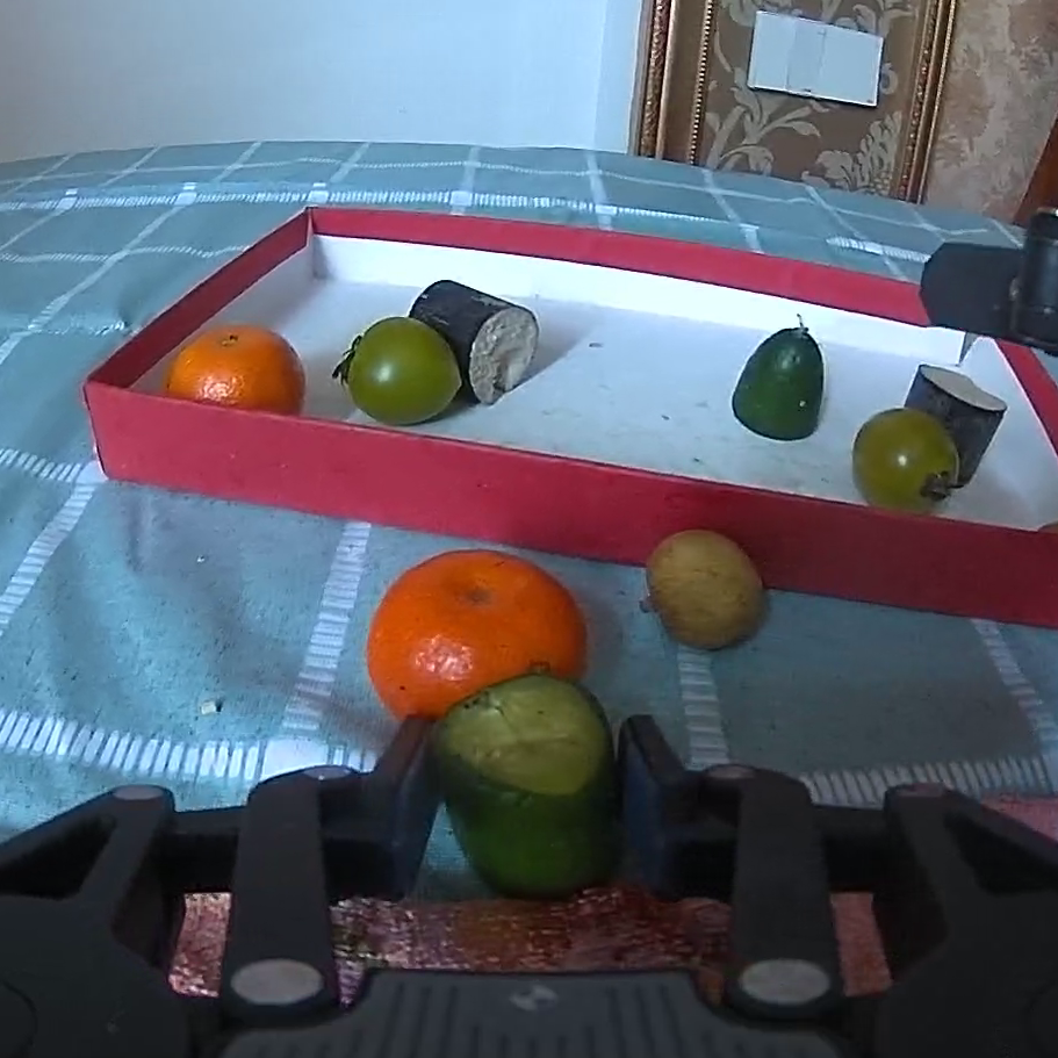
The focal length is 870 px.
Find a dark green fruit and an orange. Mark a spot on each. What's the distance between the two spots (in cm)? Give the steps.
Dark green fruit: at (784, 378), depth ≈ 28.1 cm
Orange: at (468, 619), depth ≈ 16.5 cm
Gap in the image plane ≈ 11.8 cm
Depth gap = 28.1 - 16.5 = 11.6 cm
Straight-line distance = sqrt(gap in the image plane^2 + depth gap^2) = sqrt(11.8^2 + 11.6^2) = 16.5 cm
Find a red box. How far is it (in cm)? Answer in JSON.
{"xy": [674, 300], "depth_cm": 36.6}
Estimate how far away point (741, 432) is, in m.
0.295
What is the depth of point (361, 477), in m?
0.226
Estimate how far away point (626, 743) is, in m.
0.128
